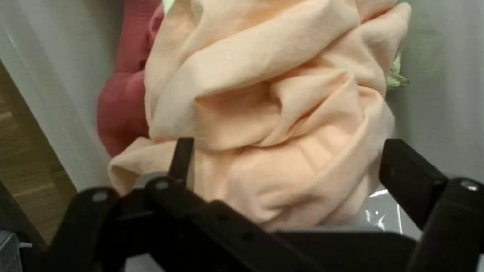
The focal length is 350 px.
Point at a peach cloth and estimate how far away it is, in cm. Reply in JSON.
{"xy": [275, 47], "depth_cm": 15.8}
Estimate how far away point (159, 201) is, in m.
0.106
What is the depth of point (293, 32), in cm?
15.9
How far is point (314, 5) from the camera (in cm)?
16.1
